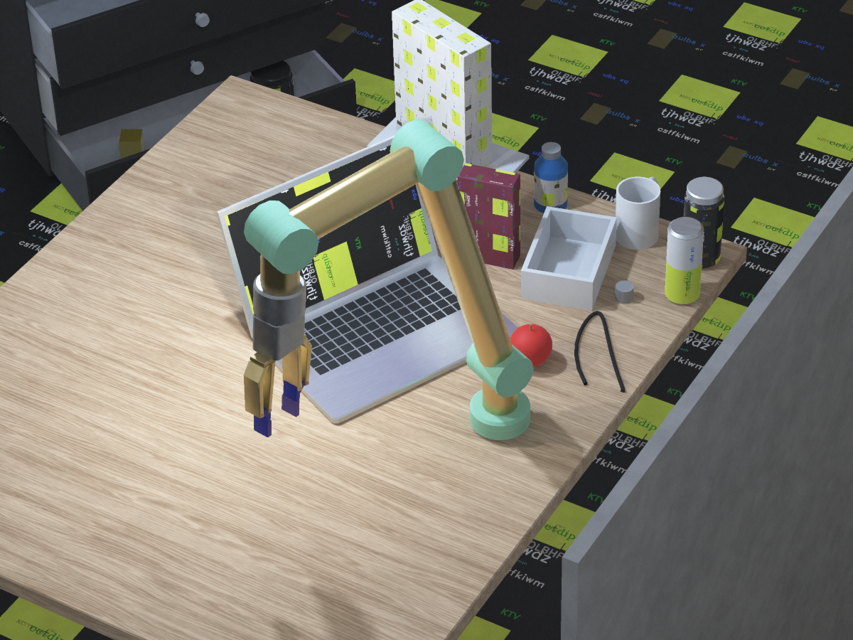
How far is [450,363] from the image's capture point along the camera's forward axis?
3.724 meters

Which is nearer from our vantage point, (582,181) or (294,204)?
(294,204)

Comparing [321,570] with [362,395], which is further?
[362,395]

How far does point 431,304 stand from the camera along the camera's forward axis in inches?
150.53

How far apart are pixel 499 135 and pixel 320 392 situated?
169.0 centimetres

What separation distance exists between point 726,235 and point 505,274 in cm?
121.0

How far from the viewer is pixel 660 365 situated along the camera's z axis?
374.7 cm

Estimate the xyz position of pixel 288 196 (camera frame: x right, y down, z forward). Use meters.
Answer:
(-0.205, -0.183, 3.754)

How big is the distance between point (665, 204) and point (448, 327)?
4.571 ft

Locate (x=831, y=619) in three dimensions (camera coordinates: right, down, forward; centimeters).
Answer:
(62.8, 46.5, 393.0)

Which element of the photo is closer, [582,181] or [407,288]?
[407,288]

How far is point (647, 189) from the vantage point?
393.0 cm

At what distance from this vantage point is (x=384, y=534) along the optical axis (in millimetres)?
3478

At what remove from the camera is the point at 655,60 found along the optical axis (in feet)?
17.914

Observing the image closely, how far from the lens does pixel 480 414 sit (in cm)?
360.5

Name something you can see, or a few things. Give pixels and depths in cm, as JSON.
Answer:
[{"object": "bottle", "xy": [550, 178], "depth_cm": 395.8}, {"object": "bin", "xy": [569, 258], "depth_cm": 391.5}]

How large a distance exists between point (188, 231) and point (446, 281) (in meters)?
0.432

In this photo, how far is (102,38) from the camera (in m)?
4.898
